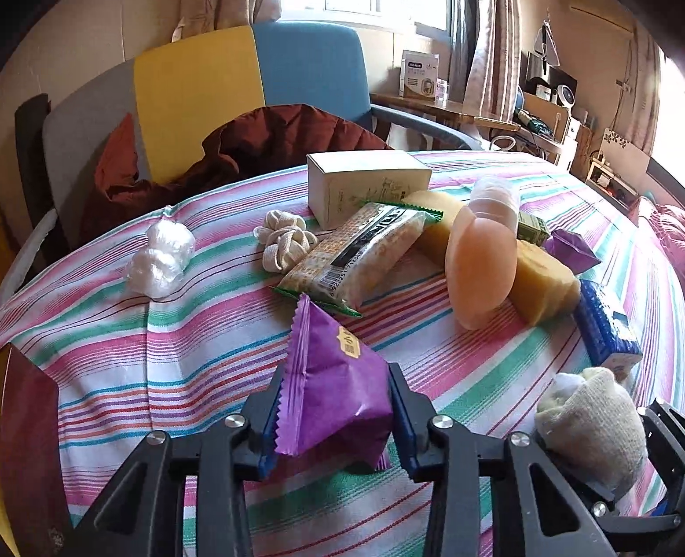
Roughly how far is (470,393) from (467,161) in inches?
15.86

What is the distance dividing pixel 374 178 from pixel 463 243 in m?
0.102

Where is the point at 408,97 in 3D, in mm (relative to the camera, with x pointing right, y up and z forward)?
(286, 791, 962)

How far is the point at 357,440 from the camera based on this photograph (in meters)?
0.089

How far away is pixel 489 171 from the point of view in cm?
37.1

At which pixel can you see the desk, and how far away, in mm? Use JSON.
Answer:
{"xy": [167, 342], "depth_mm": 139}

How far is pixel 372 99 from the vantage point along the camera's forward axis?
1.057 m

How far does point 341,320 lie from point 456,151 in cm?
44.0

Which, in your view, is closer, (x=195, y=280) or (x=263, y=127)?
(x=195, y=280)

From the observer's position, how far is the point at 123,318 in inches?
5.72

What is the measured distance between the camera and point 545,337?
0.142 meters

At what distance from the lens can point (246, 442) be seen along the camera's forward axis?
0.067 m

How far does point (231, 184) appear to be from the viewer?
0.982ft

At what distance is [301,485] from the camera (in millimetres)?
85

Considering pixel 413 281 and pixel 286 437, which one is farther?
pixel 413 281

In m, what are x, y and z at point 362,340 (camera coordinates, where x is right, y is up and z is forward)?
(0.011, -0.033, 0.141)

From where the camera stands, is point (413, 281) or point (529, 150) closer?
point (413, 281)

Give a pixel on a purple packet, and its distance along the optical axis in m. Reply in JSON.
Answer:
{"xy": [335, 395], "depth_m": 0.079}

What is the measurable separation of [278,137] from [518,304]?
1.495 ft
